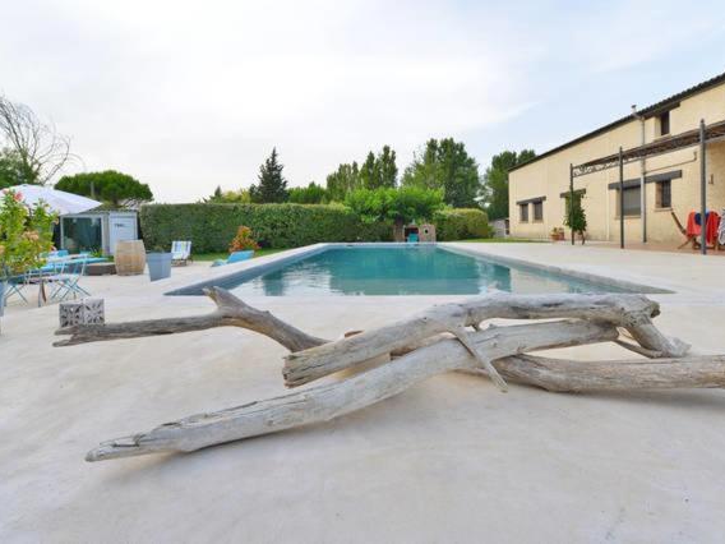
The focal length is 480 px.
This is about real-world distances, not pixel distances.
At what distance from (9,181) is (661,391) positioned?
1219 inches

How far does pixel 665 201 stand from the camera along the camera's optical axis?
1622cm

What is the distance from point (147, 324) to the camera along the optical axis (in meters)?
2.63

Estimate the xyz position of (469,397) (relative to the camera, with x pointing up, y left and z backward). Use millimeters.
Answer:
(-649, -551, -2480)

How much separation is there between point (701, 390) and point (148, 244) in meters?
19.8

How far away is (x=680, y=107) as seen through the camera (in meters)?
15.2

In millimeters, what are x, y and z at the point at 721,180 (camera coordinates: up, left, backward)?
(2619, -10305, -13736)

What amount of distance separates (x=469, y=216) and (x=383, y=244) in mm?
7612

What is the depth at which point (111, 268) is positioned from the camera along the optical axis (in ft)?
37.4

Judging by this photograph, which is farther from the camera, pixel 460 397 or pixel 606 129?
pixel 606 129

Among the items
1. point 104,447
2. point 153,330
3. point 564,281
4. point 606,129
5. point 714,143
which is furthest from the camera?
point 606,129

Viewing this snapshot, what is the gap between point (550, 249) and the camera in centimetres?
1509

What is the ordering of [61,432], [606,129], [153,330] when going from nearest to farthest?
[61,432]
[153,330]
[606,129]

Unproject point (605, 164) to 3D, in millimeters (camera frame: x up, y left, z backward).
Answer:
(3894, -8778, -17305)

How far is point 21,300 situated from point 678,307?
8.50 meters

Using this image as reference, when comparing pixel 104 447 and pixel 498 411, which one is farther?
pixel 498 411

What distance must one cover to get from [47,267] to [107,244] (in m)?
11.4

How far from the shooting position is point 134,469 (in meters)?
1.81

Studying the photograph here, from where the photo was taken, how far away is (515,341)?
2.46 meters

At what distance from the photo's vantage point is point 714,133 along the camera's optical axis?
11.8 meters

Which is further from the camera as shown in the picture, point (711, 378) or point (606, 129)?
point (606, 129)

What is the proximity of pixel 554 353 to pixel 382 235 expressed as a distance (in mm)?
22257

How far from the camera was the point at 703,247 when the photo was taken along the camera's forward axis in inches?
431
